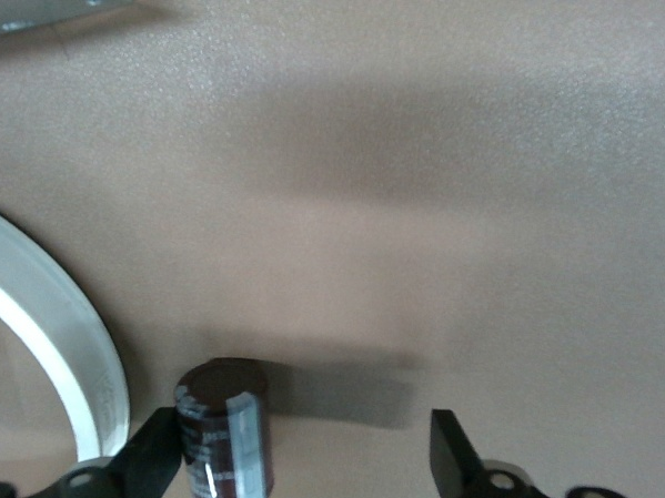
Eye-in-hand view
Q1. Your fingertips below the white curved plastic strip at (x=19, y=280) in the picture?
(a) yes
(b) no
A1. a

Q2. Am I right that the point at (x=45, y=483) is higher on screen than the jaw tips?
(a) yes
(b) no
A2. b

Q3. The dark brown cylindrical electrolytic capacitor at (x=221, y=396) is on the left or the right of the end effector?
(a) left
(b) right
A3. a

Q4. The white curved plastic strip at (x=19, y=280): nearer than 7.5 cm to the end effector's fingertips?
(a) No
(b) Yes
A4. a

